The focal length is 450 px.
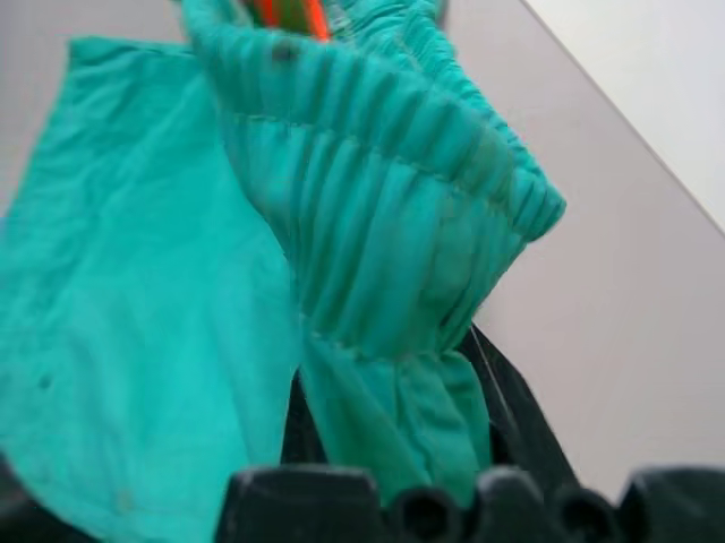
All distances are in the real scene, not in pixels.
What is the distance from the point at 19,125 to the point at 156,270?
0.371ft

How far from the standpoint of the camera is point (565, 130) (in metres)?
0.29

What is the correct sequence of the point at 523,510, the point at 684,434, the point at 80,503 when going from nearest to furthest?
the point at 523,510, the point at 80,503, the point at 684,434

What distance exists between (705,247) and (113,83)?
367mm

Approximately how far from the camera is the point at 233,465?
18.7cm

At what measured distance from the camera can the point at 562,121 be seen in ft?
0.95

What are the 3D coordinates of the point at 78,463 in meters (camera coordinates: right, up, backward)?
(-0.119, -0.082, -0.186)

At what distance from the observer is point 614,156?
290 mm

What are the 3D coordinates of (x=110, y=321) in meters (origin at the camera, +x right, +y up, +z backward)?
(-0.118, -0.025, -0.210)

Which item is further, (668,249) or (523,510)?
(668,249)

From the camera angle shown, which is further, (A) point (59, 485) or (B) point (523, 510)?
(A) point (59, 485)

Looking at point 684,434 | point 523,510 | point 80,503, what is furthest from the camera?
point 684,434

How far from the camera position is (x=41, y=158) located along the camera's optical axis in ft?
0.76

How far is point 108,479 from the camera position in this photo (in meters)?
0.18

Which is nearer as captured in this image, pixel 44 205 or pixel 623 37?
pixel 44 205

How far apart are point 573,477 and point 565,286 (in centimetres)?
21.5

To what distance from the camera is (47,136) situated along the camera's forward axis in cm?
23.6

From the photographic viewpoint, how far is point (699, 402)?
25.3 cm

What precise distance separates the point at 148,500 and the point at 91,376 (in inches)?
2.39

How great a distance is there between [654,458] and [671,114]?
0.23 m

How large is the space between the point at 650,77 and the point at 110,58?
34.8 cm

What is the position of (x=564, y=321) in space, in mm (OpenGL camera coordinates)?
(117, -30, -255)

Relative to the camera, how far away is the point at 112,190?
0.763 feet
